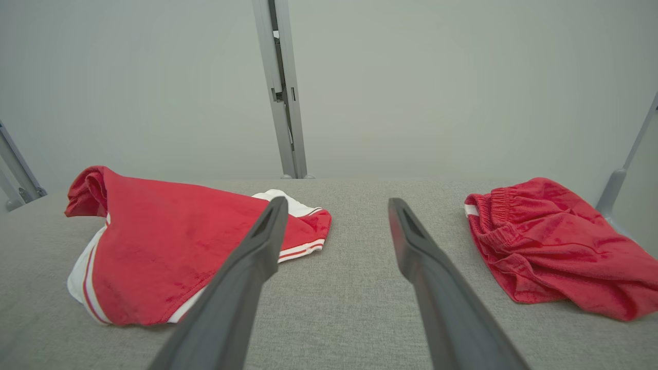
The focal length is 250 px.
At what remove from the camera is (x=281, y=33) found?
63.2 centimetres

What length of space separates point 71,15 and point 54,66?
0.573ft

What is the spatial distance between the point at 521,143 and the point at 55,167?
5.076 feet

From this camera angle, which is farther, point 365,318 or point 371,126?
point 371,126

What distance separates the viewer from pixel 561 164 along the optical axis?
715mm

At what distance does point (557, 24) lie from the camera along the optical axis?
567 millimetres

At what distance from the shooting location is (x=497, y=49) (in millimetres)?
603

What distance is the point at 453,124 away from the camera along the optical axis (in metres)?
0.695

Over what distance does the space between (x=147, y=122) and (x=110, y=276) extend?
711mm

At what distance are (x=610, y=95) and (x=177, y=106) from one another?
118.8 cm

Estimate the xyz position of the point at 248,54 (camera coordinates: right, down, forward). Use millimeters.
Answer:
(-210, -338, 659)

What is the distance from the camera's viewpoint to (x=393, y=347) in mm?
198

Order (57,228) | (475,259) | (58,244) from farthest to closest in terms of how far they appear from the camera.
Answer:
1. (57,228)
2. (58,244)
3. (475,259)

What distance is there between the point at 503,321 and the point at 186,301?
10.93 inches

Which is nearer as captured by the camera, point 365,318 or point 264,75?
point 365,318

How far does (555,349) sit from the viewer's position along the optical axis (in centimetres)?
18.7

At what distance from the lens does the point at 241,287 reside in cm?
6.9

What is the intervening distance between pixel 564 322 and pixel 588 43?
2.405ft

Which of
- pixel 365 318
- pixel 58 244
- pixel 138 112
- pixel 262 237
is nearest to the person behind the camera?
pixel 262 237

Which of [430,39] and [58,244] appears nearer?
[58,244]

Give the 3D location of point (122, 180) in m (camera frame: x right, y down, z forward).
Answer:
(-0.241, -0.003, 0.290)

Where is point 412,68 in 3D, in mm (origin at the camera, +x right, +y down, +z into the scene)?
(213, -293, 640)

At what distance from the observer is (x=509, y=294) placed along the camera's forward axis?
0.229 metres
